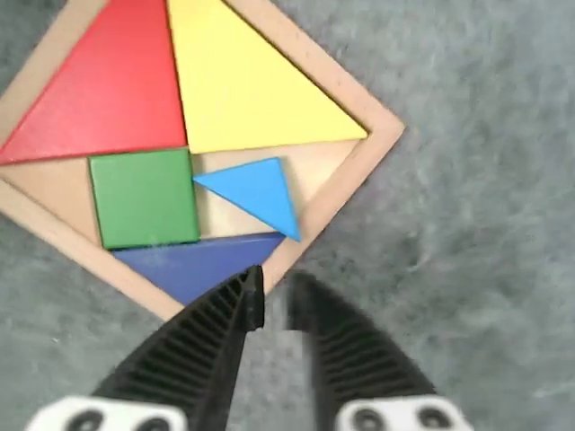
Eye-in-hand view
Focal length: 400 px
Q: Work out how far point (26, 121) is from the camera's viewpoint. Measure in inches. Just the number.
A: 5.7
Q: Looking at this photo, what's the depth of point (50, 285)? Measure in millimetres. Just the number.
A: 166
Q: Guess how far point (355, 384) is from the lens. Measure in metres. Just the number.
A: 0.083
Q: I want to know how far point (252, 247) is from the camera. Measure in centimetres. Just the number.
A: 16.3
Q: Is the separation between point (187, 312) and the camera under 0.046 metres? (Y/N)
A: N.
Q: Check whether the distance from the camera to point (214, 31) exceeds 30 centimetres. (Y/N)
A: N.
